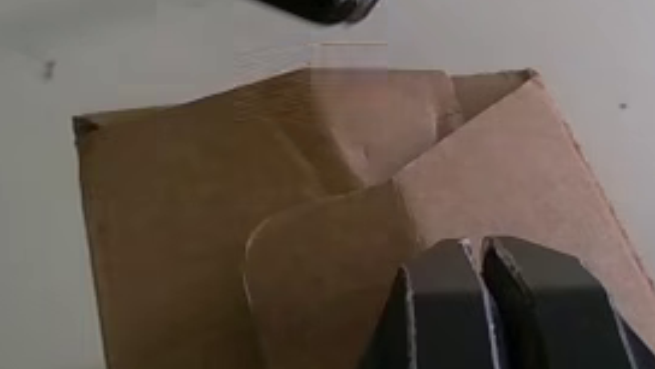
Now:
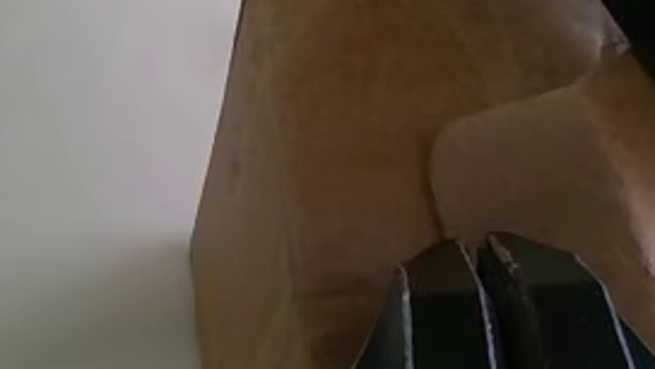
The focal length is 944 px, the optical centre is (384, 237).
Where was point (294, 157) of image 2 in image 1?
[125, 296]
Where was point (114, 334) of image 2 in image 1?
out of view
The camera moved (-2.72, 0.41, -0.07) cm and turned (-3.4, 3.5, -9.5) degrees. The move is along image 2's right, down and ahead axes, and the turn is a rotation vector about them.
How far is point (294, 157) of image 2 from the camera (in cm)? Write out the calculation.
Match in image 1: (125, 296)
Lens distortion: small
Without the rotation = (125, 296) rotated by (3.4, -3.5, 9.5) degrees = (61, 192)
Shift in x = 61 - 294 = -233 px
Pixels from centre = 61 - 384 = -323 px
Depth = (focal length * move right - pixels from centre * move ahead) / shift = (944 * (-2.72) - (-323) * (-0.07)) / (-233) = (-2567.68 - 22.61) / (-233) = -2590.29 / (-233) = 11.1 cm
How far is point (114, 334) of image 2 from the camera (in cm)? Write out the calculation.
Match in image 1: out of view, so can't triangulate
Depth by eye ~ 14.9 cm
